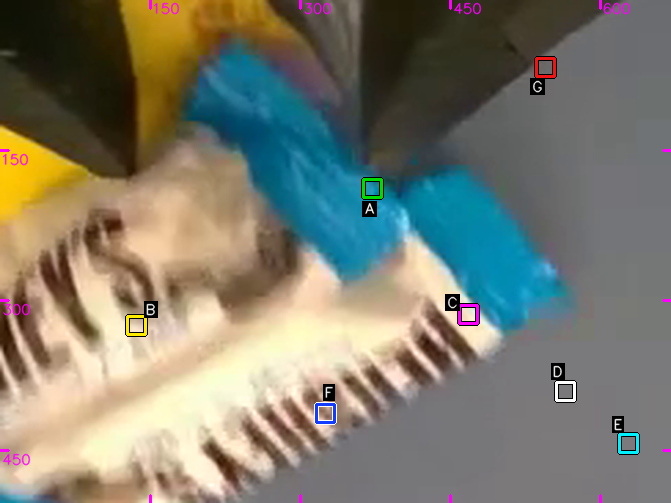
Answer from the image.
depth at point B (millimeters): 114
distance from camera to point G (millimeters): 123
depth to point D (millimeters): 146
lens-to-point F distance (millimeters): 130
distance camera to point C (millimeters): 128
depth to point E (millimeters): 152
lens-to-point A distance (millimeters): 116
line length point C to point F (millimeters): 25
